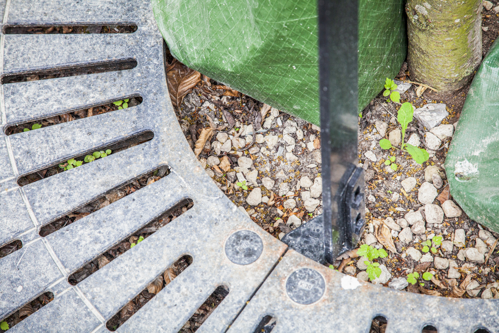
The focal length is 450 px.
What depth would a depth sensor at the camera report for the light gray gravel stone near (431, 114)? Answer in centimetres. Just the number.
68.8
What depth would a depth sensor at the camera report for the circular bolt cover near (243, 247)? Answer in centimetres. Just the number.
63.9
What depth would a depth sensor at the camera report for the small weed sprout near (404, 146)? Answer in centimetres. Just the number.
68.9
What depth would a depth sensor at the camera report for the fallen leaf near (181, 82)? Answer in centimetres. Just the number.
75.4
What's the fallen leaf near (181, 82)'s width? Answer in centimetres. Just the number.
5.0
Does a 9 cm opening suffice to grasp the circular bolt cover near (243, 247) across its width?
Yes.
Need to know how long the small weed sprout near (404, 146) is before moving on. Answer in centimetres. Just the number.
8.4
